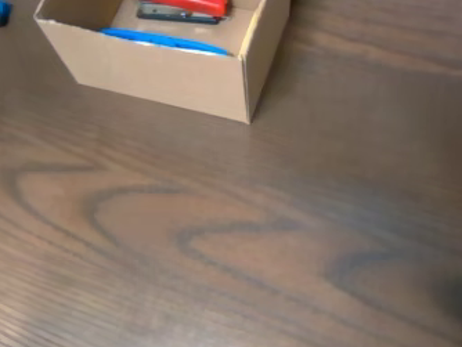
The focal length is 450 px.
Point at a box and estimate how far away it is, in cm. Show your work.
Pixel: (163, 78)
Opposite edges: (60, 59), (273, 59)
Span in the image = 273 - 60 = 213 px
Physical span ≈ 20.3 cm
Distance from the camera = focal length × physical span / span in the image = 450 × 20.3 / 213 = 42.9 cm
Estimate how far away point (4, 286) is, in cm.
42.4
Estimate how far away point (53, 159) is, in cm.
45.4
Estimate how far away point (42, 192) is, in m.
0.446
